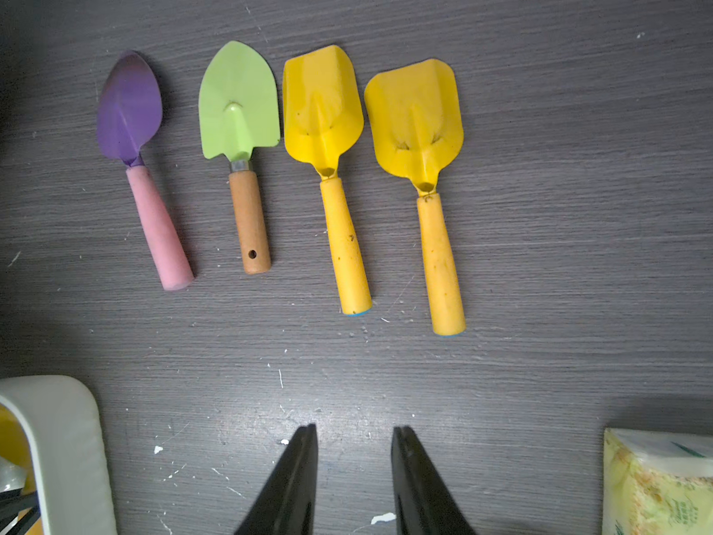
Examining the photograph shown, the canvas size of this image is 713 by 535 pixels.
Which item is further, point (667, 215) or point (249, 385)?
point (249, 385)

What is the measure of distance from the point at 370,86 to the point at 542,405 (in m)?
0.277

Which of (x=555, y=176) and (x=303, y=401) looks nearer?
(x=555, y=176)

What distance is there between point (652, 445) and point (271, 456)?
309 millimetres

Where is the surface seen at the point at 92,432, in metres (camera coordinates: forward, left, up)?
(0.302, 0.260, -0.152)

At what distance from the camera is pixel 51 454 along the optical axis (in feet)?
0.848

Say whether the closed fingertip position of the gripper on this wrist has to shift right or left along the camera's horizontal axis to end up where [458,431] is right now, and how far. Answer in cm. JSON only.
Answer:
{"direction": "right", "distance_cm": 8.4}

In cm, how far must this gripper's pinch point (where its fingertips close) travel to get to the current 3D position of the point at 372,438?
19.6

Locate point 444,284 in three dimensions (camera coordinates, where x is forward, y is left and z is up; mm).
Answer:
(223, -66, -12)

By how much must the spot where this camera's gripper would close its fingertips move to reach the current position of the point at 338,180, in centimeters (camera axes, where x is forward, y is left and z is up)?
(13.9, 1.7, 11.4)

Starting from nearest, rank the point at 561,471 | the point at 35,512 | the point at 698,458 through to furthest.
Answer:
the point at 698,458
the point at 561,471
the point at 35,512

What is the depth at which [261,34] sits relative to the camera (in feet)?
0.885

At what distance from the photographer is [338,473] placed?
27.5 cm

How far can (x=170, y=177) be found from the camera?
0.294m

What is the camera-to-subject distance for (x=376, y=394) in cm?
26.4

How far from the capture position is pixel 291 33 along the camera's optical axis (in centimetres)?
26.4

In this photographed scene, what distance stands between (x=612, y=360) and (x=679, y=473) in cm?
7.1

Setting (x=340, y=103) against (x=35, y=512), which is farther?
(x=35, y=512)

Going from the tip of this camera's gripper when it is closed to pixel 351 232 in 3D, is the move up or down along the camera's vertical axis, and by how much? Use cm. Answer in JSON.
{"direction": "up", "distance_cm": 7.7}

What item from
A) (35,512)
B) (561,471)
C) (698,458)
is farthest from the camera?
(35,512)

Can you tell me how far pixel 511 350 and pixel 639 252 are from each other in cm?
11.6

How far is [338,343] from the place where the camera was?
26.9 cm

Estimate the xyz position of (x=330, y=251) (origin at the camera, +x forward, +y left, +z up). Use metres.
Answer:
(0.266, 0.023, 0.013)

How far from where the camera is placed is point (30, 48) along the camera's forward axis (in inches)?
12.53

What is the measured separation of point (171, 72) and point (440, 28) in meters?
0.248

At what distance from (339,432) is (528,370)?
0.171 meters

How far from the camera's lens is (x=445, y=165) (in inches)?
8.85
